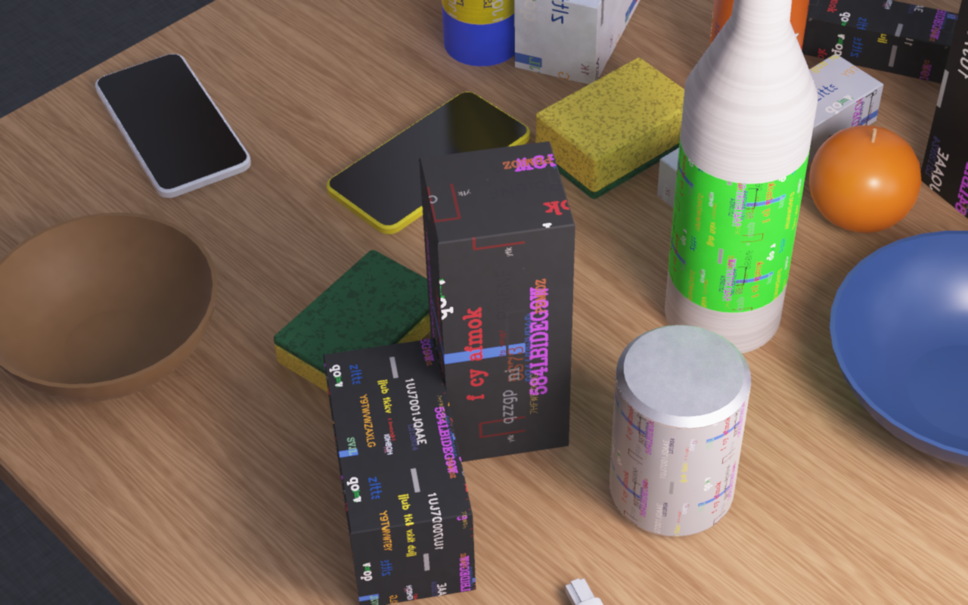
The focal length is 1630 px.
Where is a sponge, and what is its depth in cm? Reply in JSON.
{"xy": [356, 316], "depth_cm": 104.2}
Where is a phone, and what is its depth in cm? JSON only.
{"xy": [172, 125], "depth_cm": 119.7}
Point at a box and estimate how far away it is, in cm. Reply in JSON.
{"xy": [501, 295], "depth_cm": 88.8}
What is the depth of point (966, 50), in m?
1.055
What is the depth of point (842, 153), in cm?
108.0
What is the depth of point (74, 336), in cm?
106.3
